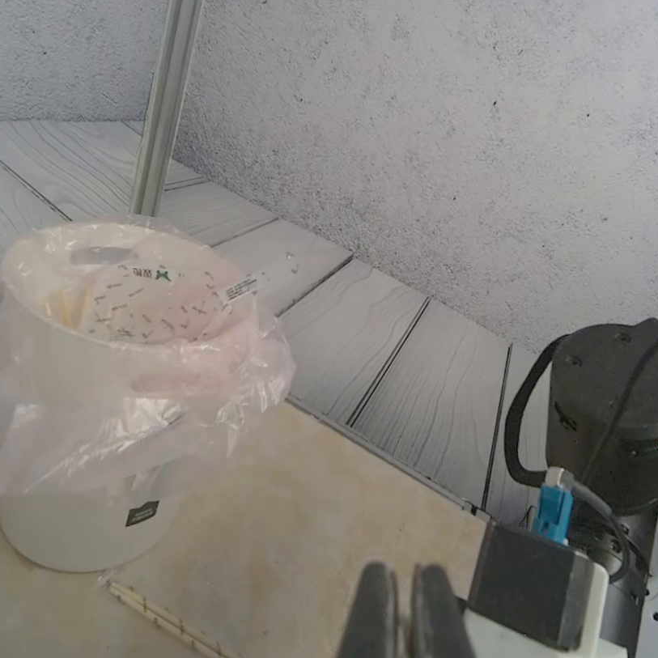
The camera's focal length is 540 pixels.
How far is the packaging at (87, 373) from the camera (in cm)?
40.4
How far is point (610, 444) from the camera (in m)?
0.212
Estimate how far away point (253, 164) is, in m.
0.799
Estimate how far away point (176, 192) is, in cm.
83.9
